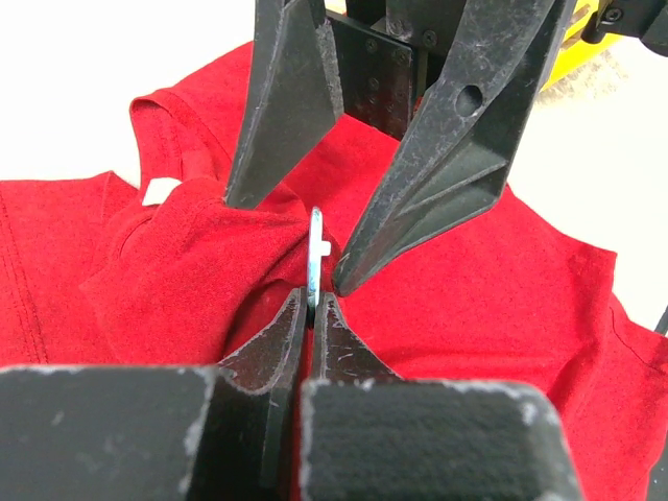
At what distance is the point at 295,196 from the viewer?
30.7cm

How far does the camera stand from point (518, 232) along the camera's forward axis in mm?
389

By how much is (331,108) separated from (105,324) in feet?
0.485

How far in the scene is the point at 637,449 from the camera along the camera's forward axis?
0.355m

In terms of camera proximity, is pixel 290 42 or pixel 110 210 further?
pixel 110 210

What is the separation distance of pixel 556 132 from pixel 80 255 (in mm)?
487

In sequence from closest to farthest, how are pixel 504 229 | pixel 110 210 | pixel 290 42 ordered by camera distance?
pixel 290 42 → pixel 110 210 → pixel 504 229

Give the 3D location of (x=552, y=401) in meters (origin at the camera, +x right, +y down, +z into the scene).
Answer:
(0.187, 0.126, 0.344)

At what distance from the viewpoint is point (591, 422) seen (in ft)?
1.154

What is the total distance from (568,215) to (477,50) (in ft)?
1.261

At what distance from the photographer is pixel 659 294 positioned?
0.448 metres

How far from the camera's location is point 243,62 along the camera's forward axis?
1.100 feet

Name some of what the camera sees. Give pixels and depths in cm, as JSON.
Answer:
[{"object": "label", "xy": [158, 191], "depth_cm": 24.7}, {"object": "brooch", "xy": [315, 256], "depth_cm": 13.7}]

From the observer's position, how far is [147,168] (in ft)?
0.915

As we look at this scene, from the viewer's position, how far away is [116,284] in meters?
0.192

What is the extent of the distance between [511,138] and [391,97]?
0.189 ft

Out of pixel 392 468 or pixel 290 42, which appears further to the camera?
pixel 290 42

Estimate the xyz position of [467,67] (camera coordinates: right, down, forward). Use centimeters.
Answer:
(3.7, -5.1, 11.2)
